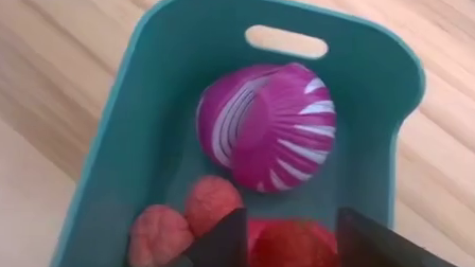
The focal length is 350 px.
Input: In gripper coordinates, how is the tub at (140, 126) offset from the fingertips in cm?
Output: Roughly 5.8 centimeters left, 2.1 centimeters up and 3.3 centimeters forward.
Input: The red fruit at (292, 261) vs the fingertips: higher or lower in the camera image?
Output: The red fruit at (292, 261) is lower in the camera image.
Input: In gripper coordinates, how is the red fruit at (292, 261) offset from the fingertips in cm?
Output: Roughly 0.3 centimeters left, 0.4 centimeters down and 1.7 centimeters back.
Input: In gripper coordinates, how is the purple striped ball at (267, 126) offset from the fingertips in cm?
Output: Roughly 0.9 centimeters left, 2.2 centimeters up and 2.8 centimeters forward.
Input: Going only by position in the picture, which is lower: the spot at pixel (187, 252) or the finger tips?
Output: In the picture, the spot at pixel (187, 252) appears lower than the finger tips.
